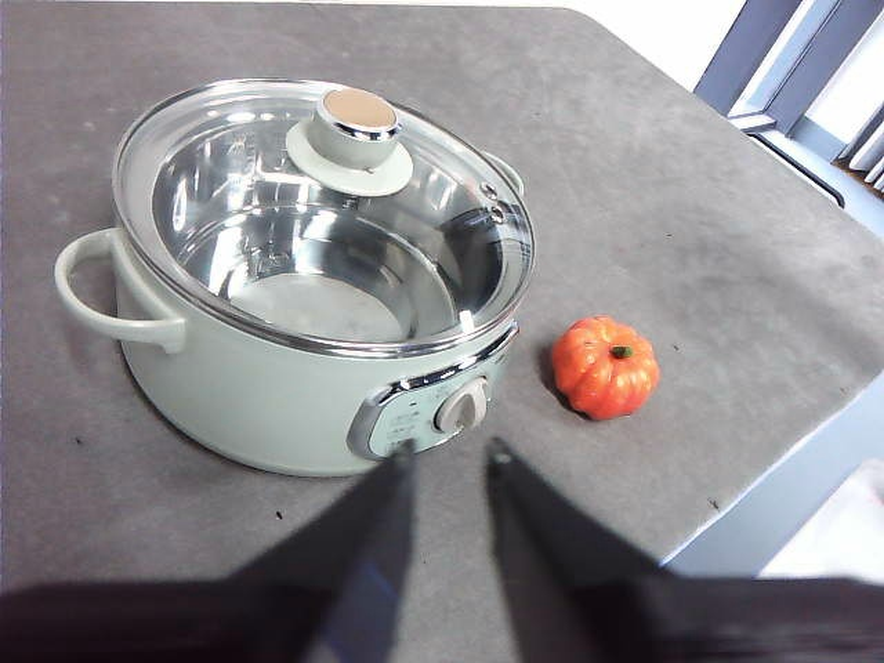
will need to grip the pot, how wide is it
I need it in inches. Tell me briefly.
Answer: Somewhere near 9.3 inches.
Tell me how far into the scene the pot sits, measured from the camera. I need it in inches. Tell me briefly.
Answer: Looks like 12.5 inches.
